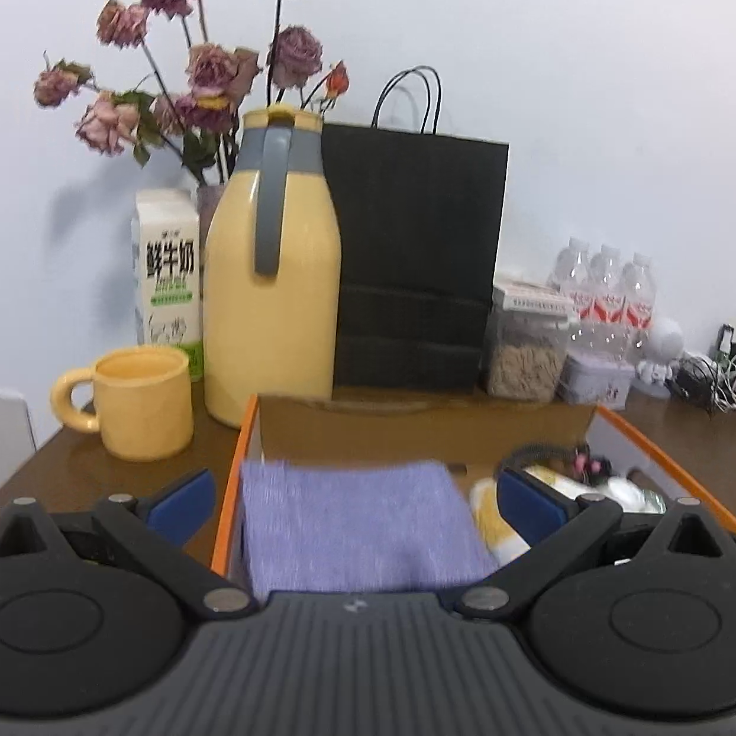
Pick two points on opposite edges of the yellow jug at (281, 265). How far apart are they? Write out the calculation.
Physical size ~ 13.0 cm
Opposite edges: (205, 264), (339, 267)
Apparent size = sqrt((339 - 205)**2 + (267 - 264)**2) = 134 px
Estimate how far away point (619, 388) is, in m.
0.553
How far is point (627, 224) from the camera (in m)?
0.602
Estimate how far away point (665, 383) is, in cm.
65.4
